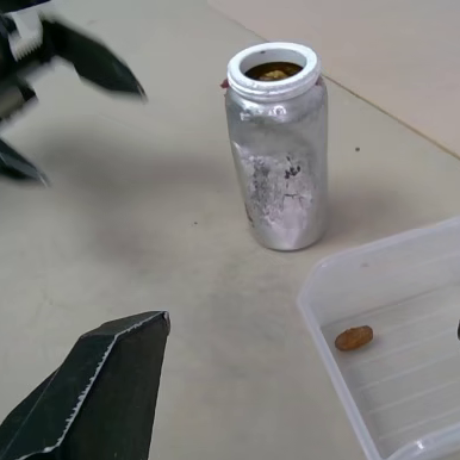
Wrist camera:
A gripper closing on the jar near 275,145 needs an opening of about 4.9 cm.
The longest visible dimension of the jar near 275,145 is 11.1 cm.
